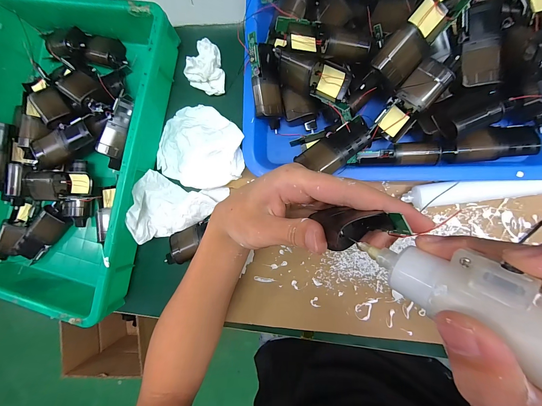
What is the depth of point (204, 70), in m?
0.287
